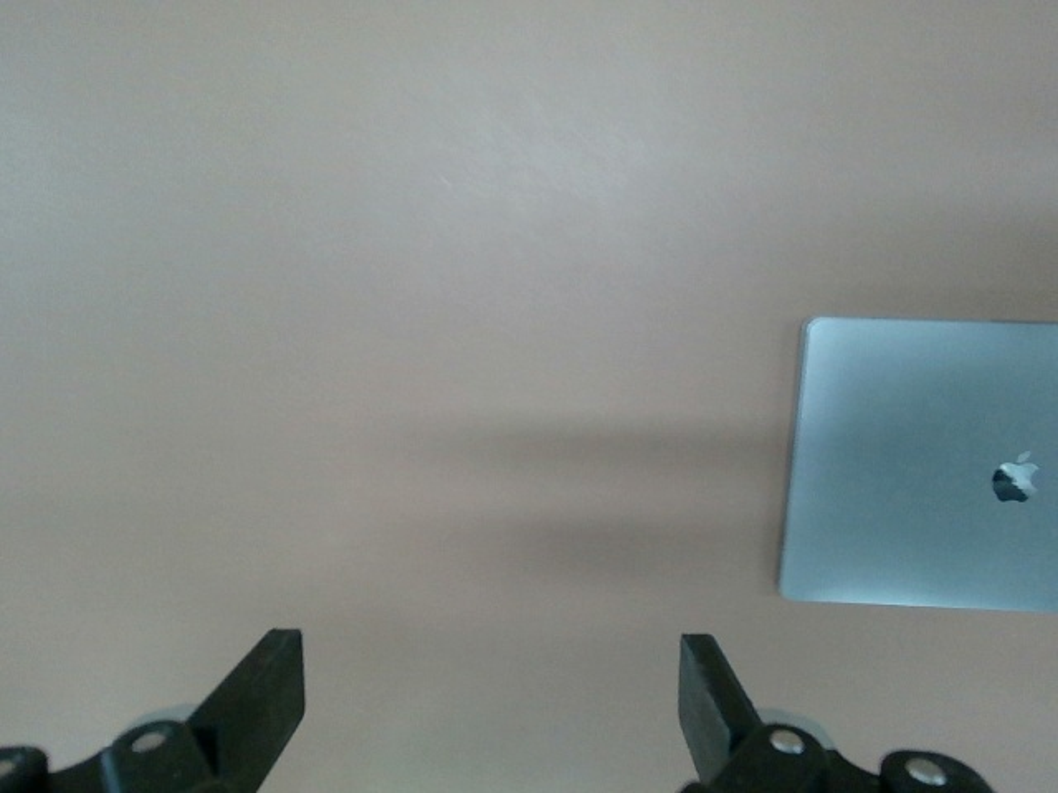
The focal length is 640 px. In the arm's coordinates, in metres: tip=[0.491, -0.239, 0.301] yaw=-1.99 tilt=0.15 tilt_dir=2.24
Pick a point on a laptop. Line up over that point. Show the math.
Laptop: at (923, 494)
Going straight down, the gripper lands at: (548, 398)
Offset right in the image ≈ 0.265 m
Offset up in the image ≈ -0.071 m
Image right, in the arm's axes = (cos(yaw), sin(yaw)) = (cos(-1.99), sin(-1.99)) = (-0.407, -0.913)
Image up, in the arm's axes = (-sin(yaw), cos(yaw)) = (0.913, -0.407)
Move = offset right * image right + offset up * image up = 0.265 * (-0.407, -0.913) + (-0.071) * (0.913, -0.407) = (-0.173, -0.213) m
Target = tip + move = (0.491, -0.239) + (-0.173, -0.213) = (0.318, -0.452) m
Length of the move = sqrt((-0.173)^2 + (-0.213)^2) = 0.274 m
Lined up to begin with (within 0.02 m)? 0.274 >= 0.02, so no
